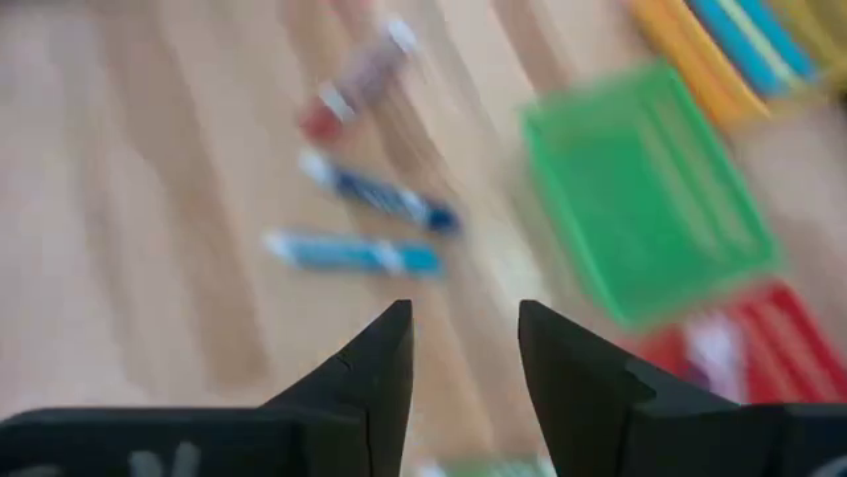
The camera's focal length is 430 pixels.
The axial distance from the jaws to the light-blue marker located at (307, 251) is 0.189 m.
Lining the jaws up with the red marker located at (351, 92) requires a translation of 0.069 m to the left and 0.046 m up.
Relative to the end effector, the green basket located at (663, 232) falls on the right.
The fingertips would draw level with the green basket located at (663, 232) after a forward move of 0.194 m.
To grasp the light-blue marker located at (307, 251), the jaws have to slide left.
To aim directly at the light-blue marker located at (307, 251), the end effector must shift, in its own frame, down.
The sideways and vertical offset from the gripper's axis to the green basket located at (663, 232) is 0.161 m to the right and 0.047 m down.
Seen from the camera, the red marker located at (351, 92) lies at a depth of 0.338 m.
